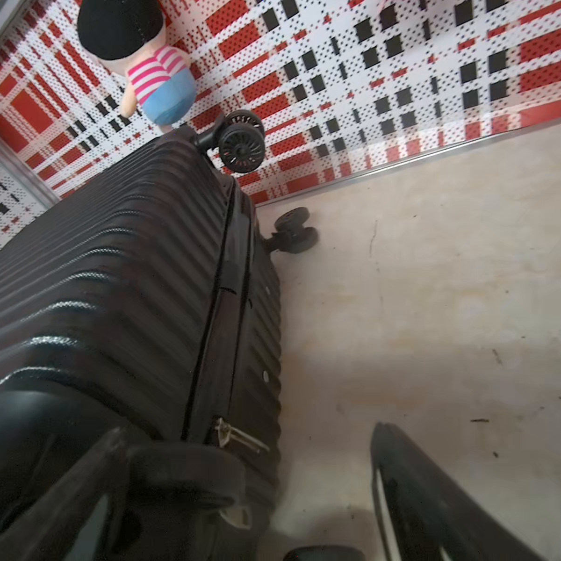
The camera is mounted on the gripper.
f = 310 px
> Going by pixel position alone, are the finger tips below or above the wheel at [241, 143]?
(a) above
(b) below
b
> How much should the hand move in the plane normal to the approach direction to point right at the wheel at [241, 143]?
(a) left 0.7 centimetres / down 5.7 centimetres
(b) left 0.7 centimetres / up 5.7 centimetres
b
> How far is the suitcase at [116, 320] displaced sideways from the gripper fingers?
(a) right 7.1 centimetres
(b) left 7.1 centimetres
b
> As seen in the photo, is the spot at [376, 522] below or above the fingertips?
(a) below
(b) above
a
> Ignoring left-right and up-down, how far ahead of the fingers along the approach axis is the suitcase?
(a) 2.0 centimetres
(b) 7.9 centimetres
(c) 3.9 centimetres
b
